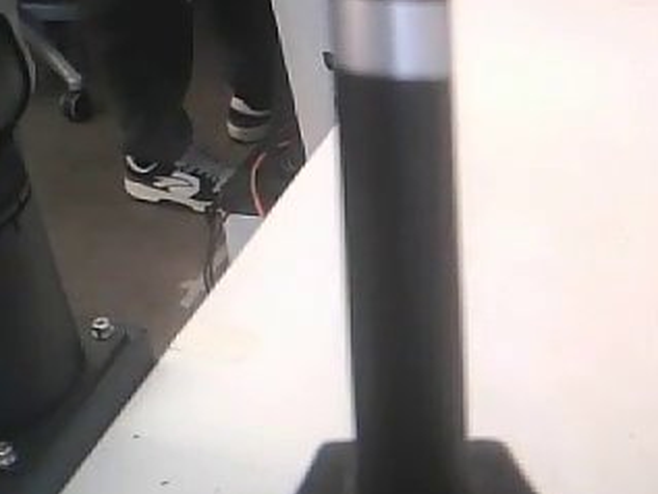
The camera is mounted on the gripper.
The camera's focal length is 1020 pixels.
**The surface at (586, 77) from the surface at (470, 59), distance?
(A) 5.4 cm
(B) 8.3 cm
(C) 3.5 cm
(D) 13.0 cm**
(B) 8.3 cm

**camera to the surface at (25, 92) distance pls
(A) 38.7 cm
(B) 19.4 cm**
(A) 38.7 cm

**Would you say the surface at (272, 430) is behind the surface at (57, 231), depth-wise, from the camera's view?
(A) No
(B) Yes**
(A) No

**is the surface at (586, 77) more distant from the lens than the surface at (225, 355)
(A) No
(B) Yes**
(B) Yes

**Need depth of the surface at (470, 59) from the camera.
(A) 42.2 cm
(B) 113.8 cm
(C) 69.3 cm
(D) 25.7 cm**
(C) 69.3 cm

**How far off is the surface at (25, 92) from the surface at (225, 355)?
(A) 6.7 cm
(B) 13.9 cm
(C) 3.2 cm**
(B) 13.9 cm

